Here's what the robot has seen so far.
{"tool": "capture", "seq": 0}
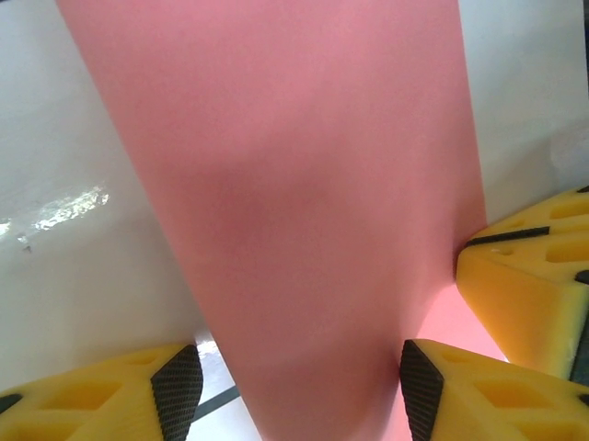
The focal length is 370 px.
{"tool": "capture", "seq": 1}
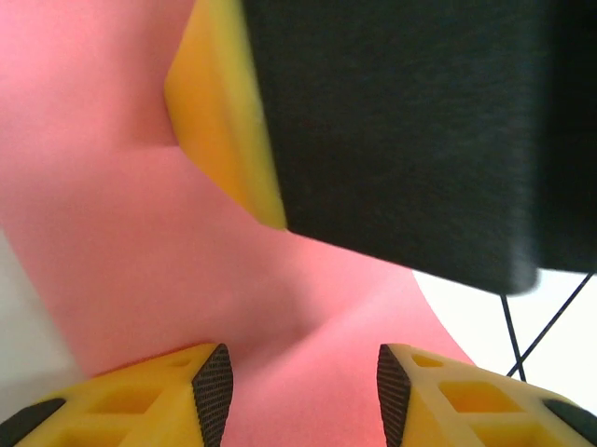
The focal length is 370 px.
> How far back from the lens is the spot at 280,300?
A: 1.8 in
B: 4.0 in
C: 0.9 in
B
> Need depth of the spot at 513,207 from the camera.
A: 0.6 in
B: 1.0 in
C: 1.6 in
C
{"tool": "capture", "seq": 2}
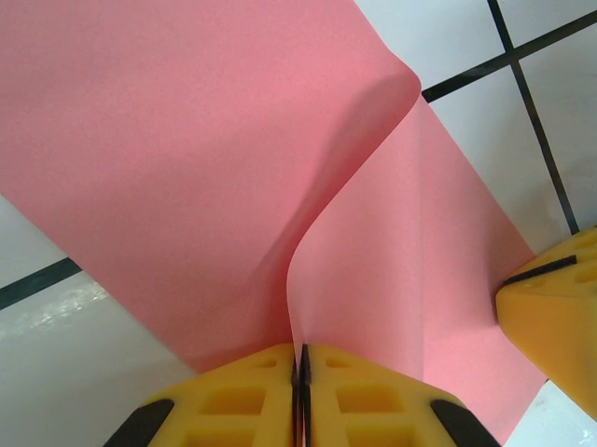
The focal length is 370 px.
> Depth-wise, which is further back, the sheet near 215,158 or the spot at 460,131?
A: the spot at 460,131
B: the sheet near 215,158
A
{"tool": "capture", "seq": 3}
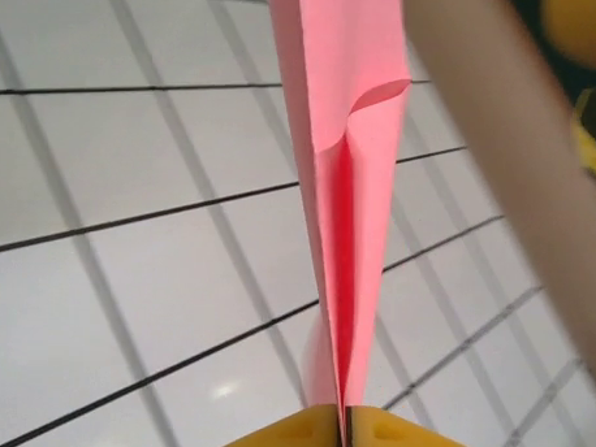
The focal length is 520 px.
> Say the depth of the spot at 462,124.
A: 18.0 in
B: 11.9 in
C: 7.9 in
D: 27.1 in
D
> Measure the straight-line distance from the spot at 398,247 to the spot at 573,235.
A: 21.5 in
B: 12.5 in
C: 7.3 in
B
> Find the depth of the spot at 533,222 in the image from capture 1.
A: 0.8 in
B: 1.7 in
B
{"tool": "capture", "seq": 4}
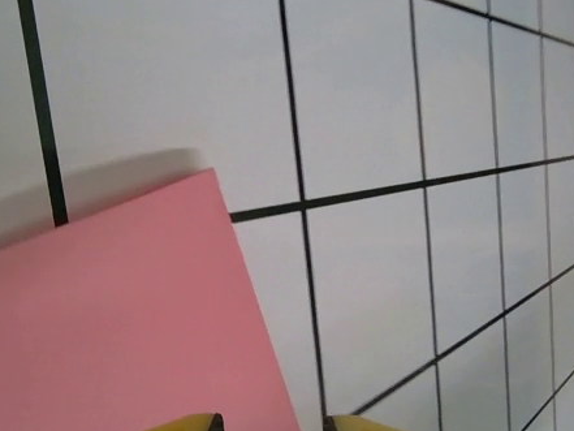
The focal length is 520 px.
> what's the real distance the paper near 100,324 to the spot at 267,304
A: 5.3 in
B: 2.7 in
B
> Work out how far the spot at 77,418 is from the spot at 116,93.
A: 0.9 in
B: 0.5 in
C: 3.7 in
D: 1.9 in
C
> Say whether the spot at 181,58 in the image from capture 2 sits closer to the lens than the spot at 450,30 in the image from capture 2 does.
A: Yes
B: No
A
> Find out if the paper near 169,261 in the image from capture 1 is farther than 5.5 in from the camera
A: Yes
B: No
B
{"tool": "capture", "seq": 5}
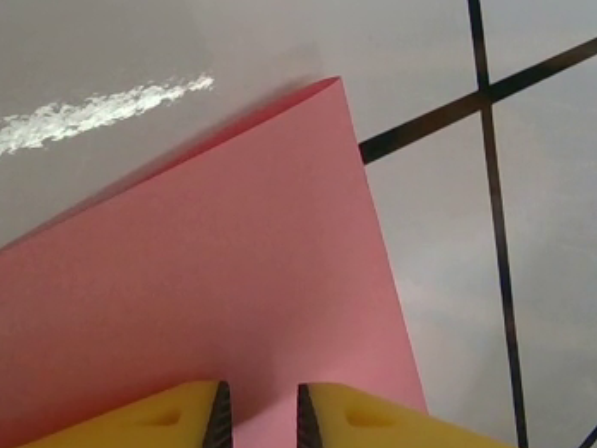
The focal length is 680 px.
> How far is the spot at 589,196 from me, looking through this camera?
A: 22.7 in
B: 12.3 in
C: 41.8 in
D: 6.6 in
D
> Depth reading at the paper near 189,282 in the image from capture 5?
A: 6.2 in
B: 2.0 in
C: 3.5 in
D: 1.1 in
C
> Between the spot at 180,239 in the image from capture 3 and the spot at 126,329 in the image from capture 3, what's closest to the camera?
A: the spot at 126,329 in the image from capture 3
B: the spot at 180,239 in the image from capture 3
A
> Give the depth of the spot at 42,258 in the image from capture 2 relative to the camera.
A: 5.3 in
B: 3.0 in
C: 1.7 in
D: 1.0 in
B
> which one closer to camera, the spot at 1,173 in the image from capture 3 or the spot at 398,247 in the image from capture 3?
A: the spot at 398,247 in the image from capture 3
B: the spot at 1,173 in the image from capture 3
B
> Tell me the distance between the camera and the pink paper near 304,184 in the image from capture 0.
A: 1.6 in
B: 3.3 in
B
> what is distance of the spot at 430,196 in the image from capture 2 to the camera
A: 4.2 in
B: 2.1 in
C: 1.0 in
A
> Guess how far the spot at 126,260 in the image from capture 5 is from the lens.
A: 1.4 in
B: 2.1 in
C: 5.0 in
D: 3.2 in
D
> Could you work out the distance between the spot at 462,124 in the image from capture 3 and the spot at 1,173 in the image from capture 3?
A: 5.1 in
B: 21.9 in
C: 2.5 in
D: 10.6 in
B
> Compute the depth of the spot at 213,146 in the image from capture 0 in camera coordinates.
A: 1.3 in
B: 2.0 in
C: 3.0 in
C
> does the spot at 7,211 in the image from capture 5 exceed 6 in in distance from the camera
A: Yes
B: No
B
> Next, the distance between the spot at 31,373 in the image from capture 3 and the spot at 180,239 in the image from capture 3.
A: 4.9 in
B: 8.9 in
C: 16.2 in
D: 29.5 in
A
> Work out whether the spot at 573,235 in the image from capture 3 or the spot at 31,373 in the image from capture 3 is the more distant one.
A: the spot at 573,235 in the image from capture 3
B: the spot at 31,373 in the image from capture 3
A
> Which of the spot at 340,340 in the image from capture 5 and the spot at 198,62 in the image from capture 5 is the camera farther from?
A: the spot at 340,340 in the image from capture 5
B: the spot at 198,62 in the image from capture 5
A
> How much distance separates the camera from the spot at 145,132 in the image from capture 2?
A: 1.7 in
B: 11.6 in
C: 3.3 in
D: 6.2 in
C
